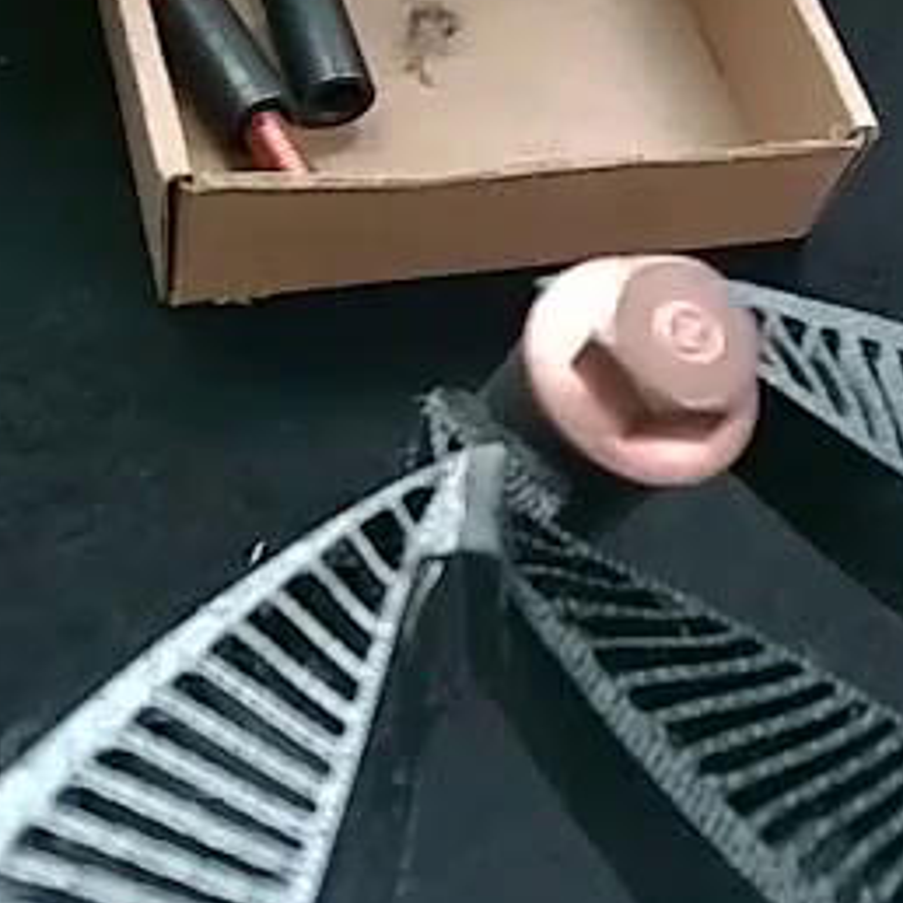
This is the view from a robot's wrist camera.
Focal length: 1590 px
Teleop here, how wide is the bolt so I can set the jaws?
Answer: ~19 millimeters
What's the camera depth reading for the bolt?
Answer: ~124 millimeters
